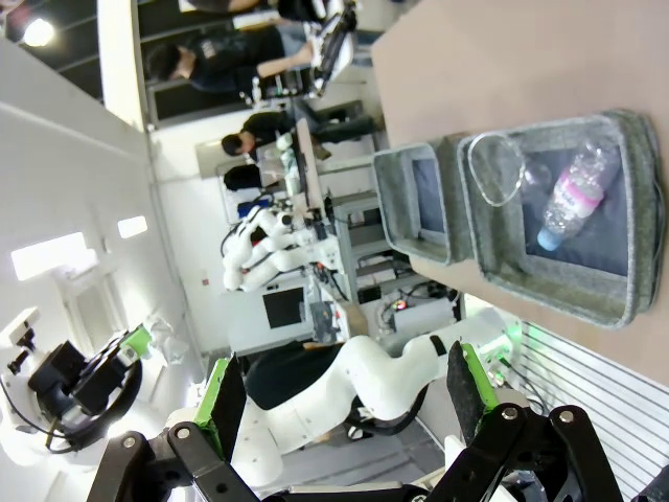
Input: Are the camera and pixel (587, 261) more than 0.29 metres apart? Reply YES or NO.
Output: YES
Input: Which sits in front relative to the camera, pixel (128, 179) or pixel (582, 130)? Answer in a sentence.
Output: Pixel (582, 130) is nearer the lens.
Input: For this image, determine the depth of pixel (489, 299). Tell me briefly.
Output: Roughly 0.70 metres from the viewpoint.
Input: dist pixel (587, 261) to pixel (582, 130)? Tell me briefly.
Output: Best guess: 0.17 metres.
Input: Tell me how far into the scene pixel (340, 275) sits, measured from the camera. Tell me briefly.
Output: Depth: 2.39 metres.
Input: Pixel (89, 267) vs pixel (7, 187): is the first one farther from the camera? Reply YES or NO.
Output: YES
